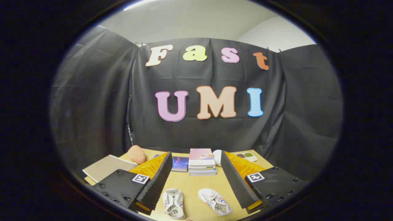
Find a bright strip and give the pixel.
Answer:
(140, 4)

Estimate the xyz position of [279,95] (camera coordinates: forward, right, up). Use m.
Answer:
(0.837, 0.907, 0.248)

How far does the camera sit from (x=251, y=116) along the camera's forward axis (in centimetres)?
87.1

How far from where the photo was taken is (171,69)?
842mm

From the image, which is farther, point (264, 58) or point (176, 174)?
point (264, 58)

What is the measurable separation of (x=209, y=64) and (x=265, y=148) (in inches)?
44.69

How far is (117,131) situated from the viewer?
0.720 metres

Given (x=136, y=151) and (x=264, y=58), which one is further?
(x=264, y=58)

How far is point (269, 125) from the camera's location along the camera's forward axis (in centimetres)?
85.9

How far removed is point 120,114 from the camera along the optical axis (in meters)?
0.758

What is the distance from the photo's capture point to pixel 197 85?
33.53 inches

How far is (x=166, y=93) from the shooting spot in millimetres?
857

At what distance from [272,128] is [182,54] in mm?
1282

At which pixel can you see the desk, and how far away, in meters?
(196, 184), 0.411 meters

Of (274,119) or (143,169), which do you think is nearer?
(143,169)

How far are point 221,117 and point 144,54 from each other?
112.3 cm

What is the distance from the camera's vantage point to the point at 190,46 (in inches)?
32.56

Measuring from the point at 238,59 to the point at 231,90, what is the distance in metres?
0.417

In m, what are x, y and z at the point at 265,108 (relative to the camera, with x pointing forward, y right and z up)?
(0.859, 0.674, 0.064)
